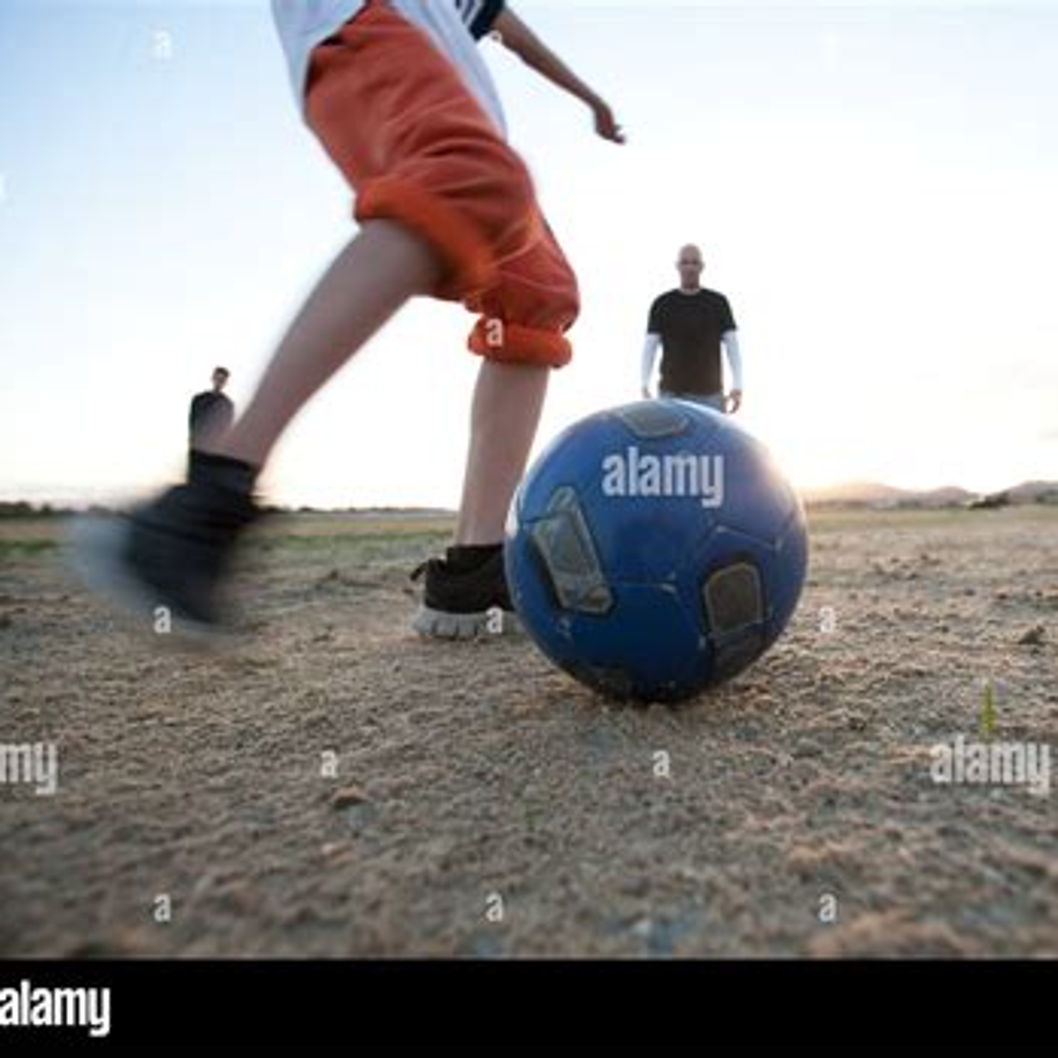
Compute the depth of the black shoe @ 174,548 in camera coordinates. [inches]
37.4
